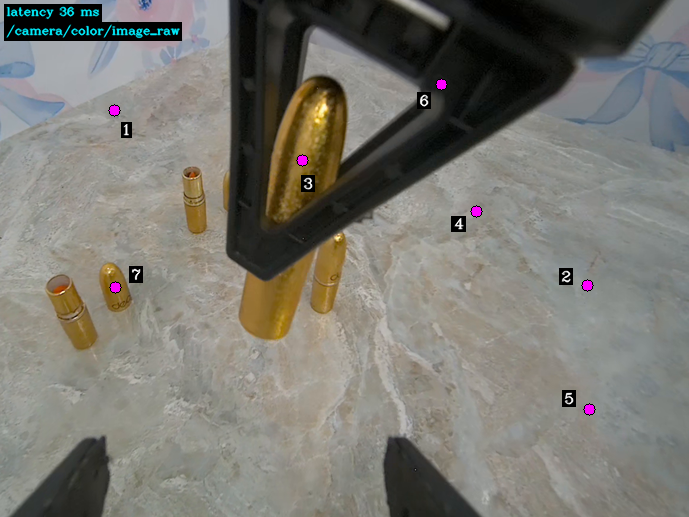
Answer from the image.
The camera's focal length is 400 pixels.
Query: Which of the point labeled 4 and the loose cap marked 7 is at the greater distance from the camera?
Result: The point labeled 4
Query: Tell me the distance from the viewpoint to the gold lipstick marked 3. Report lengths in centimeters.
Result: About 10.2 cm
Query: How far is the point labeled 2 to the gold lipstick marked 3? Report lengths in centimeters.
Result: About 35.2 cm
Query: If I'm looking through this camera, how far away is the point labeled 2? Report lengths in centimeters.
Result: About 38.8 cm
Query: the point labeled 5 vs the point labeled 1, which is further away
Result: The point labeled 1
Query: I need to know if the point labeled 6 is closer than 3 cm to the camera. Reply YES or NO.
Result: NO
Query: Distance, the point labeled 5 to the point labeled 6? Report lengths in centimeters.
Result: About 29.8 cm
